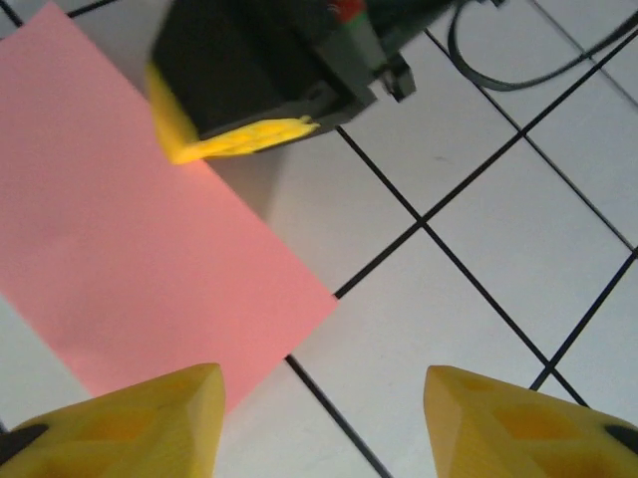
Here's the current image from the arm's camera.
(1) Report the depth value at the pink sheet at (x=130, y=229). [meters]
Solution: 0.170
(2) Report the depth value at the counter at (x=498, y=249). [meters]
Solution: 0.218
(3) Report the depth value at the spot at (x=133, y=434). [meters]
Solution: 0.073
(4) Report the depth value at the spot at (x=35, y=144). [meters]
Solution: 0.172
(5) Report the depth value at the spot at (x=517, y=341). [meters]
Solution: 0.204
(6) Report the depth value at the spot at (x=16, y=410). [meters]
Solution: 0.150
(7) How far does the pink sheet at (x=130, y=229) sit from the counter at (x=498, y=249)? [meters]
Solution: 0.188
